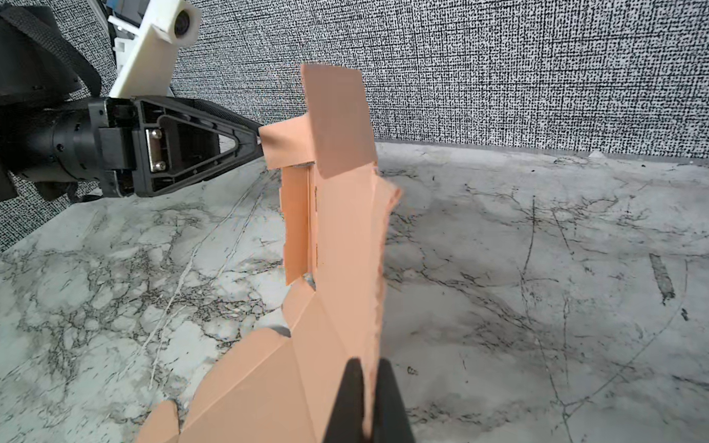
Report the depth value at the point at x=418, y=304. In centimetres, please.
I'd say 30.5 centimetres.
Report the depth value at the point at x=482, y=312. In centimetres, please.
I'd say 28.4 centimetres.
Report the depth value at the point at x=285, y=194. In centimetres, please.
I'd say 26.8 centimetres.
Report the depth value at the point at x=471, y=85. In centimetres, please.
I'd say 43.2 centimetres.
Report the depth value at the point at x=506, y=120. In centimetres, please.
I'd say 43.5 centimetres.
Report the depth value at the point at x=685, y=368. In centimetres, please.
I'd say 22.1 centimetres.
